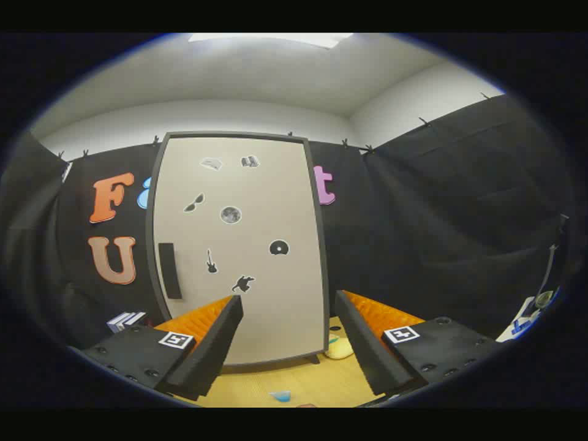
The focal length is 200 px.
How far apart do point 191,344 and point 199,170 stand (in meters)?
0.425

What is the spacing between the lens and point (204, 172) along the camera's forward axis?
408mm

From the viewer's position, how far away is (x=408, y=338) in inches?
2.60

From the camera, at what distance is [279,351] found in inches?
15.32

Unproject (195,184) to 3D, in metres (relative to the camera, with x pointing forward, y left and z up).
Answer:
(0.395, 0.213, 0.092)

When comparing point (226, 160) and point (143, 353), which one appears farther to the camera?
point (226, 160)

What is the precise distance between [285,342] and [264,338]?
58 millimetres

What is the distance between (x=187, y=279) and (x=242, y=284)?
0.377 feet

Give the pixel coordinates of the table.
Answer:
[312,386]

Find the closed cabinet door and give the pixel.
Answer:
(238, 245)

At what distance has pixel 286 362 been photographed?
0.491 metres

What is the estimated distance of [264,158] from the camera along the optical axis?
0.466 m

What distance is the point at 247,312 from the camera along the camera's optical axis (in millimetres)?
380

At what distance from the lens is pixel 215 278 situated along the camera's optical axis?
0.370 metres

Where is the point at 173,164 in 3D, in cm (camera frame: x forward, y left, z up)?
(38.7, 27.7, 15.2)

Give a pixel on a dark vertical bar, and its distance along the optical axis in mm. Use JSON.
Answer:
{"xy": [169, 270], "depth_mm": 326}

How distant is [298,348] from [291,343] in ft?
0.093

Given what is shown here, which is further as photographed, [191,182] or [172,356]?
[191,182]

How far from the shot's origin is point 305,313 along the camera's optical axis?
0.426 metres
